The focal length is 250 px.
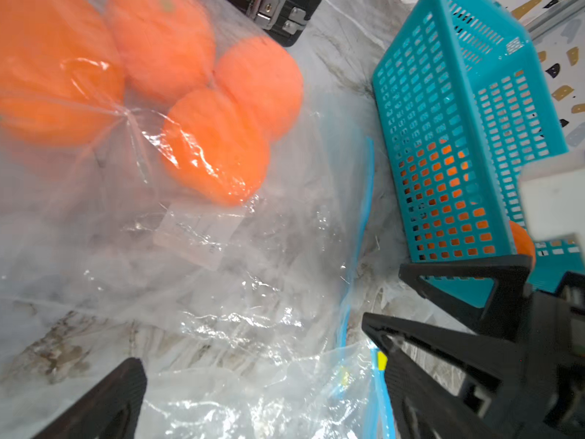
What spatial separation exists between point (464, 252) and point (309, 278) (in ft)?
0.49

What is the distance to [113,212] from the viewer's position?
150 mm

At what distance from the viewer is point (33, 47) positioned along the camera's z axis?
3.66 inches

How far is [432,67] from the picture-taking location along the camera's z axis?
0.27 m

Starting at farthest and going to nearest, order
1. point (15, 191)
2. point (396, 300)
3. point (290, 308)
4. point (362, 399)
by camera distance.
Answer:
1. point (396, 300)
2. point (362, 399)
3. point (290, 308)
4. point (15, 191)

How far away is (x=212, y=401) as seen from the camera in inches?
6.27

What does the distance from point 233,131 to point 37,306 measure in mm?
145

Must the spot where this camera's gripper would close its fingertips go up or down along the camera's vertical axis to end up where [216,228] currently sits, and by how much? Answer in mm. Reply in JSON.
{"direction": "up", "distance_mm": 47}

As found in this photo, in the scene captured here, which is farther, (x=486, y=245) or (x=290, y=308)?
(x=486, y=245)

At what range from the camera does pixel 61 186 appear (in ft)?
0.45

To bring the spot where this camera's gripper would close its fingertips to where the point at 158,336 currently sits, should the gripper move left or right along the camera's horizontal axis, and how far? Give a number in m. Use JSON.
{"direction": "left", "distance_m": 0.078}

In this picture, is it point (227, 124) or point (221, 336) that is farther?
point (221, 336)

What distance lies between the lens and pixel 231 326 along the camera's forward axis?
177 millimetres

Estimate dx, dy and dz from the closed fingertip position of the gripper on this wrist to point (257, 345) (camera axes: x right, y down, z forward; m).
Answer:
(-0.017, 0.038, 0.092)

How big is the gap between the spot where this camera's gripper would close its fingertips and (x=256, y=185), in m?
0.10

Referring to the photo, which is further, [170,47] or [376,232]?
[376,232]

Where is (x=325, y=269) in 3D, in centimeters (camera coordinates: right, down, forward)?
(3.0, 4.5, 23.7)

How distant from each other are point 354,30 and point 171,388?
432mm

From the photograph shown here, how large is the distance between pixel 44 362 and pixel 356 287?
0.792 ft

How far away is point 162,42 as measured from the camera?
0.449 ft

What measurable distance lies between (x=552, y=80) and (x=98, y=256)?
889mm

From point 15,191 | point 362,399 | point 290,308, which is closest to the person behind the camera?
point 15,191

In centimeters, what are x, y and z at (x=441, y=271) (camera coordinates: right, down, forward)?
(11.2, 3.8, 20.0)

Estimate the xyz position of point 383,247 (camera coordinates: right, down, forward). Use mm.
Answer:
(101, 31, 290)

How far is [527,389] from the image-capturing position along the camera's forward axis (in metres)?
0.11

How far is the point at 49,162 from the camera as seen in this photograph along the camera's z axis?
137 mm

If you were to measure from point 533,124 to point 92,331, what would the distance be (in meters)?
0.56
